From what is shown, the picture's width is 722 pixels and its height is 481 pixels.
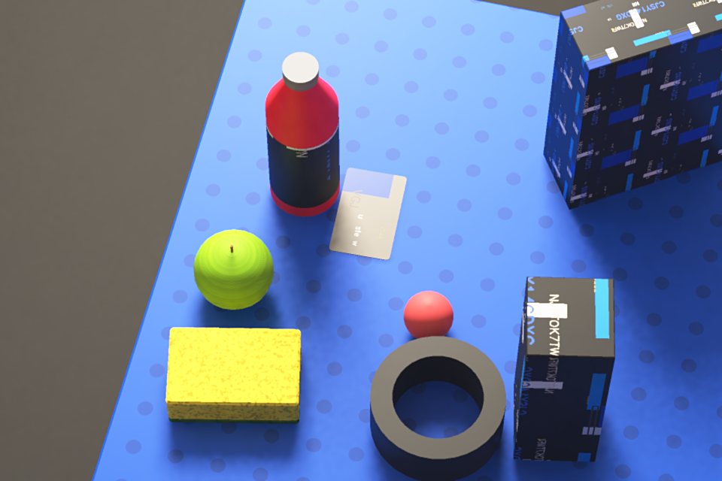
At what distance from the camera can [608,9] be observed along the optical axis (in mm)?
2068

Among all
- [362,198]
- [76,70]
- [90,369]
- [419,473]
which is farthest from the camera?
[76,70]

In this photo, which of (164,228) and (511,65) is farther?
(164,228)

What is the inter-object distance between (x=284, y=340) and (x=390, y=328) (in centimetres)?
10.3

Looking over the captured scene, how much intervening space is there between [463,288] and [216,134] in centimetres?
26.9

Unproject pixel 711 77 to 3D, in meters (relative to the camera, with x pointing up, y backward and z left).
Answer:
(0.137, -2.120, -0.294)

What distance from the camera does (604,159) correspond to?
85.74 inches

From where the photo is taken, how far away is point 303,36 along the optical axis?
91.55 inches

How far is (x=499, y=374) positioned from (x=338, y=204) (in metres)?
0.239

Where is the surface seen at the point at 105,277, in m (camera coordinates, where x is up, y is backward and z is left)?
(-0.043, -2.904, 0.293)

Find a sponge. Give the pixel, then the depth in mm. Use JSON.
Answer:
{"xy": [234, 376], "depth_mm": 2113}

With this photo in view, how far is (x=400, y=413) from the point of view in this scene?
2.138 meters

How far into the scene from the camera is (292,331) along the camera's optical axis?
7.000 ft

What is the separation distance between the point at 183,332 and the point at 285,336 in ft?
0.283

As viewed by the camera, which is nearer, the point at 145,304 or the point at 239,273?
the point at 239,273

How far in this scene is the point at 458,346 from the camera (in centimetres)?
211.5

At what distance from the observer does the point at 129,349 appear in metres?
2.859

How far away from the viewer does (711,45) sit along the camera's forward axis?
2.074m

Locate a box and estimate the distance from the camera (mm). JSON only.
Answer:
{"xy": [563, 367], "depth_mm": 1964}
